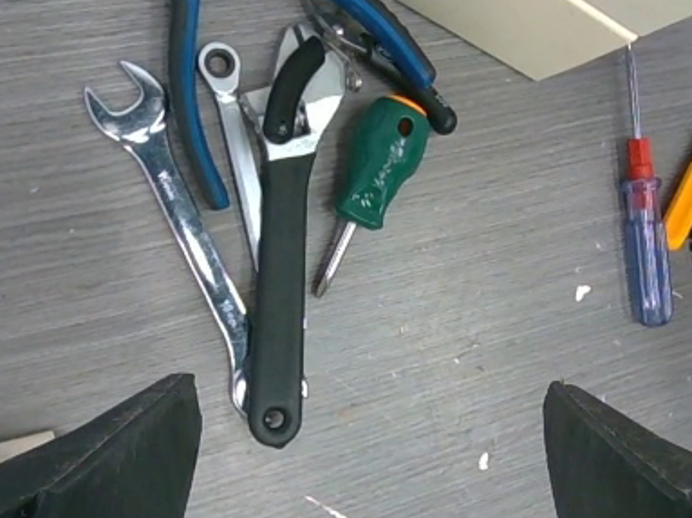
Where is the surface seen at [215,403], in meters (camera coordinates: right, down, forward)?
(-0.060, 0.067, 0.327)

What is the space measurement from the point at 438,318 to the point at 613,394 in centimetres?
11.8

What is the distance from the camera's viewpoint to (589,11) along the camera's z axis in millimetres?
293

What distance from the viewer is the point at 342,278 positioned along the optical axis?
34.5cm

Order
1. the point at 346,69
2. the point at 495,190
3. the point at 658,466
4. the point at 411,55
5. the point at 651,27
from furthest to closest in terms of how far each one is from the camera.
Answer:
the point at 495,190 > the point at 346,69 > the point at 411,55 > the point at 651,27 > the point at 658,466

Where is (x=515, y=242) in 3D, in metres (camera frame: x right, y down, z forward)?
(0.090, -0.008, 0.371)

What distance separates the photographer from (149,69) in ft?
1.05

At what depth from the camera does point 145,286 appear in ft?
1.04

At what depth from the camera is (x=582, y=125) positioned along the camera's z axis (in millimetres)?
383

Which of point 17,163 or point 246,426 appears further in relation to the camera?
point 246,426

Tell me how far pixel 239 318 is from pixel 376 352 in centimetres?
7.1

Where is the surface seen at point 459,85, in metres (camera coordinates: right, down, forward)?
(0.058, -0.087, 0.362)

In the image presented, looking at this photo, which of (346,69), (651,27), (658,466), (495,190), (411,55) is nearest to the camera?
(658,466)

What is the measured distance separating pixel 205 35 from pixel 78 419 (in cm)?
17.9

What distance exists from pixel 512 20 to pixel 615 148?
0.11 meters

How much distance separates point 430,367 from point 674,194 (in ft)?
0.57

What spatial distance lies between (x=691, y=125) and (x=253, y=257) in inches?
10.38

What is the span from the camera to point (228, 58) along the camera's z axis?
32.5 centimetres

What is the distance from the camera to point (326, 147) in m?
0.34

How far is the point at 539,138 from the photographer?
14.78 inches

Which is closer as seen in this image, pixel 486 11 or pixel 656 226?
pixel 486 11

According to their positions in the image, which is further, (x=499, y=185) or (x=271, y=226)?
(x=499, y=185)

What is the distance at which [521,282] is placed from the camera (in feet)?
1.22
